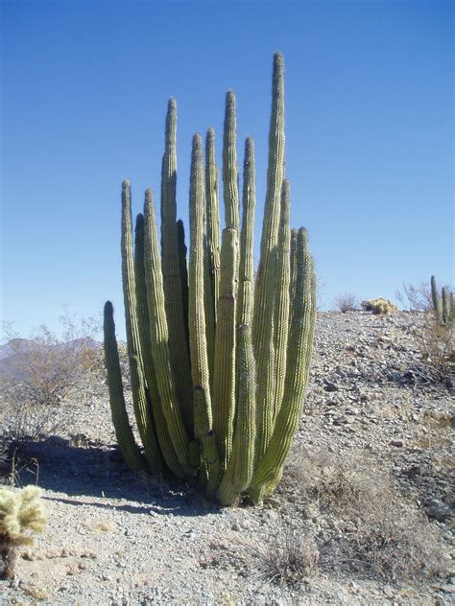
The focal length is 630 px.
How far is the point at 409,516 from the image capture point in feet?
23.5

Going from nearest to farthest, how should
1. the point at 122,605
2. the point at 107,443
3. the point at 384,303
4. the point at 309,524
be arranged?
the point at 122,605 → the point at 309,524 → the point at 107,443 → the point at 384,303

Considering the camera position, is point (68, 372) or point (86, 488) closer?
point (86, 488)

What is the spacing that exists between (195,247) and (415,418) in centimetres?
569

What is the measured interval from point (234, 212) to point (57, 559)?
14.6ft

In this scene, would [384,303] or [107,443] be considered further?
[384,303]

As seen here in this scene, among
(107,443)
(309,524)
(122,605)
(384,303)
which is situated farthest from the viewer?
(384,303)

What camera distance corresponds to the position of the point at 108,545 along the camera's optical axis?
19.1 ft

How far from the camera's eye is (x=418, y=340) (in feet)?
49.9

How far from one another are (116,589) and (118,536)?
0.92 meters

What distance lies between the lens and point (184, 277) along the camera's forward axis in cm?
842

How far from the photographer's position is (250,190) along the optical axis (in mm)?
7934

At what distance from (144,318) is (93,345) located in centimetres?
760

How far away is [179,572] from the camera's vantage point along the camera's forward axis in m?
5.49

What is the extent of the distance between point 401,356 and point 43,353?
331 inches

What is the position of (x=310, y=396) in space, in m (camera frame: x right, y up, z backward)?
(1.62, -1.83, -12.20)

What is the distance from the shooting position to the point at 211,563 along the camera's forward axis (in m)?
5.71

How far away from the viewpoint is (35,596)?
4828mm

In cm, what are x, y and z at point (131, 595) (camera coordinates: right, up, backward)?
(-78, -238, -507)

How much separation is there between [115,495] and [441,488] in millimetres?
4171

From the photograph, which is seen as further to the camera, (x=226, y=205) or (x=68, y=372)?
(x=68, y=372)

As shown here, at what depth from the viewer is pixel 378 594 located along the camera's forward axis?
5.55 m

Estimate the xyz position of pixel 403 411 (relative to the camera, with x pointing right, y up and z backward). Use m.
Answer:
(3.21, -1.98, -11.38)
